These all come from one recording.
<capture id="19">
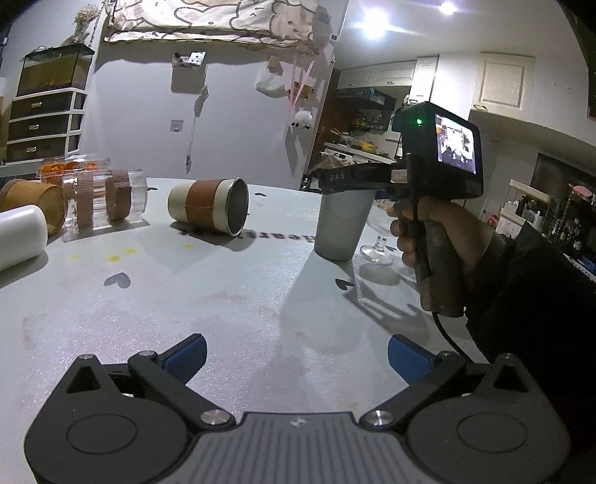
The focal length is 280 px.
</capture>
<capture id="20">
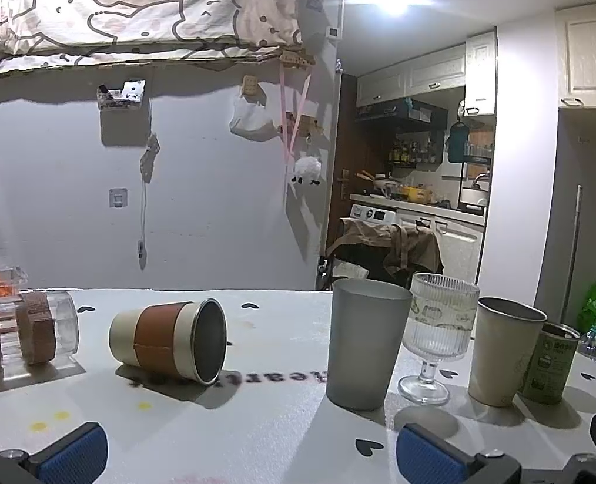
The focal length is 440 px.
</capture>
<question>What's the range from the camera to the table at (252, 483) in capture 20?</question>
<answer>That's 263 millimetres.</answer>
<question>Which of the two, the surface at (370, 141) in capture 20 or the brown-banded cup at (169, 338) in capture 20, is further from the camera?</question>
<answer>The surface at (370, 141) in capture 20 is the more distant one.</answer>
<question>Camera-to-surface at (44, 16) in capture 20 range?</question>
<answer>1028 millimetres from the camera.</answer>
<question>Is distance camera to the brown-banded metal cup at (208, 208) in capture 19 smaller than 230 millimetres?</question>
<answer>No.</answer>
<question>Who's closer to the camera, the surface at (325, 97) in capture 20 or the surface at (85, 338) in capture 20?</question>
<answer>The surface at (85, 338) in capture 20, by the look of it.</answer>
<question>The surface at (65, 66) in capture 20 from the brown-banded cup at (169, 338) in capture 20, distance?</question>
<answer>Estimated: 1089 millimetres.</answer>
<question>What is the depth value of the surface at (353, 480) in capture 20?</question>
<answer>That's 279 millimetres.</answer>
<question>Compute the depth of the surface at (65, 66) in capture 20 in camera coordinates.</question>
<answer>Close to 1084 millimetres.</answer>
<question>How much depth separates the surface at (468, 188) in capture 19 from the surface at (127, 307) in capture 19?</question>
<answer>By about 37 millimetres.</answer>
